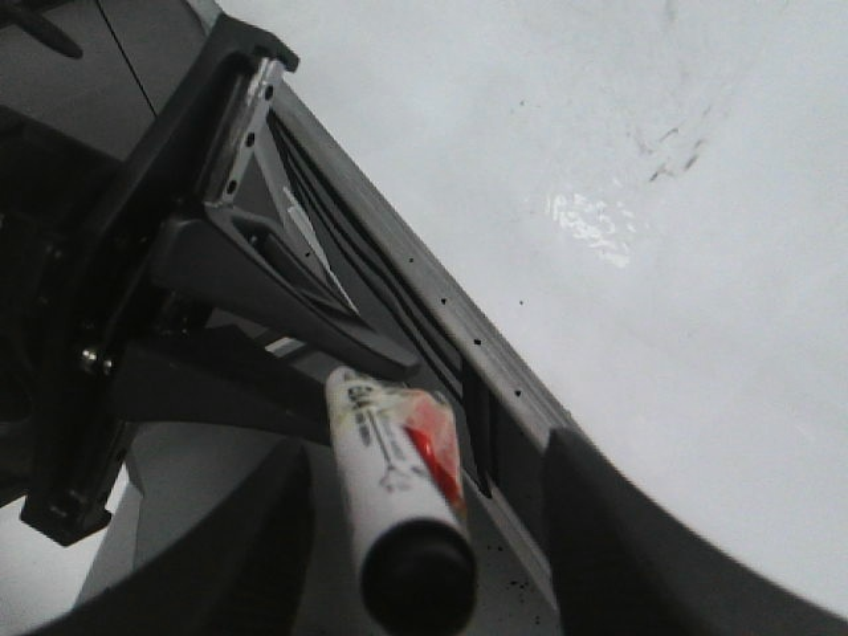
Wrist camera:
[request] To center the gripper on the dark metal bracket at (239, 266), go left or right?
[reply] I'm going with left.
[request] As viewed from the wrist camera, by how much is the dark metal bracket at (239, 266) above or below the gripper's line? In meters, please. A rough figure will do.
[reply] Just 0.02m up.
[request] How far ahead, along the approach direction, is the dark metal bracket at (239, 266) from the gripper fingers? In meters, please. A rough figure will do.
[reply] 0.06m forward.
